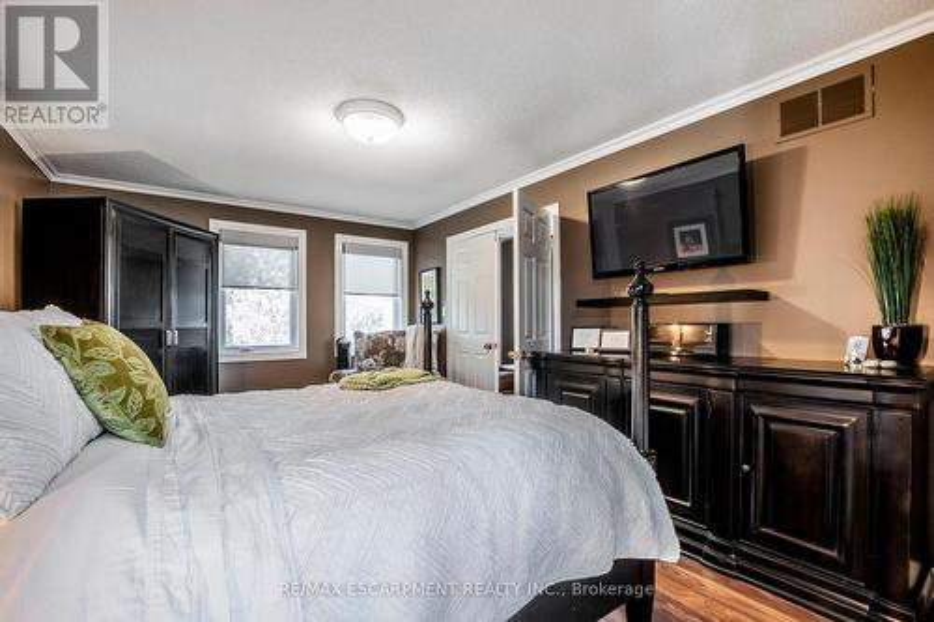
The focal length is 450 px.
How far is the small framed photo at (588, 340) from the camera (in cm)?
329.3
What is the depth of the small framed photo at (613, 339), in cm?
307.5
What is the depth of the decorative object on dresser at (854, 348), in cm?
199.4
